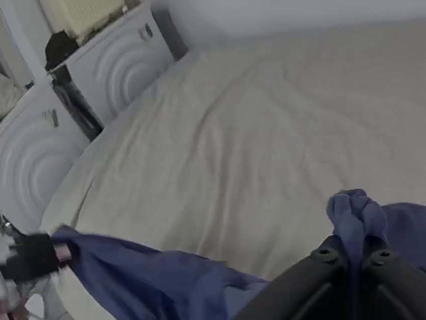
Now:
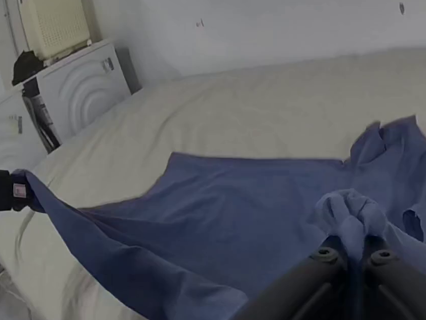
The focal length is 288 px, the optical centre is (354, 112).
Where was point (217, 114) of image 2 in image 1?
[265, 110]
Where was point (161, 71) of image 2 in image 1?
[206, 31]
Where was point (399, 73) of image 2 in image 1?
out of view
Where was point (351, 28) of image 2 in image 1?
out of view
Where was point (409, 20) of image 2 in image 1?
out of view
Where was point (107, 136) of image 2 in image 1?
[146, 126]
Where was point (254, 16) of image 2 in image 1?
out of view
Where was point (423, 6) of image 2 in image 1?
out of view
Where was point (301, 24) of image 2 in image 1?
out of view
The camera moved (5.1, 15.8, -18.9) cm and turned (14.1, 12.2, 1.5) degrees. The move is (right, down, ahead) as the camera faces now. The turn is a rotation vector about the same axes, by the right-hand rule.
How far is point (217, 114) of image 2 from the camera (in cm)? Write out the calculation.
Match in image 1: (265, 110)
Lens distortion: too large to triangulate
Estimated depth ≈ 80.8 cm
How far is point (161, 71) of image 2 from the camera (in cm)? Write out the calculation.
Match in image 1: (206, 31)
Lens distortion: too large to triangulate
Estimated depth ≈ 142.0 cm
